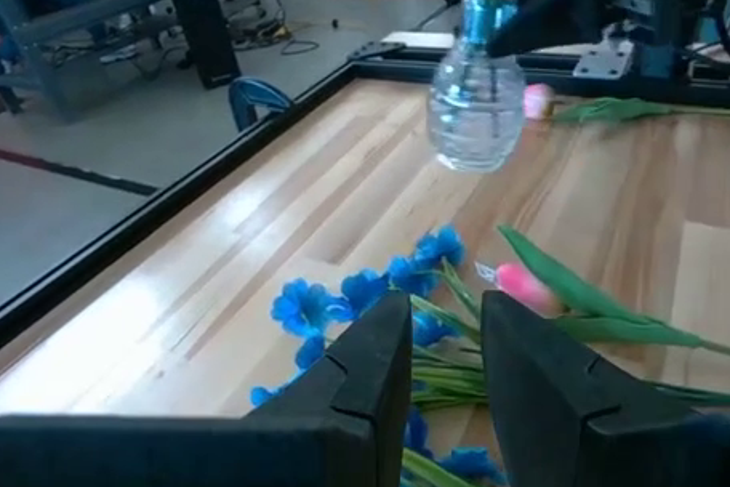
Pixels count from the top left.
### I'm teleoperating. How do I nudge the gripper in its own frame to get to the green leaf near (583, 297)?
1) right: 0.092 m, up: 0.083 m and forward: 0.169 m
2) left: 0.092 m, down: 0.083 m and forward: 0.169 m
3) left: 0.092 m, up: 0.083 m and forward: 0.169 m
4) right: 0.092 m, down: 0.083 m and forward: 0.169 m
4

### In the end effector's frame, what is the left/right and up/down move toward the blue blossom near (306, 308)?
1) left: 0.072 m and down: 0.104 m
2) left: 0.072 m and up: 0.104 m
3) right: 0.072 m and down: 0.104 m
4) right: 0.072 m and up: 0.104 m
1

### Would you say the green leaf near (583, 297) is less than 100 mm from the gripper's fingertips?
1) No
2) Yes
1

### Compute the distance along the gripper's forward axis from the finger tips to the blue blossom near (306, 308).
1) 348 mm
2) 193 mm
2

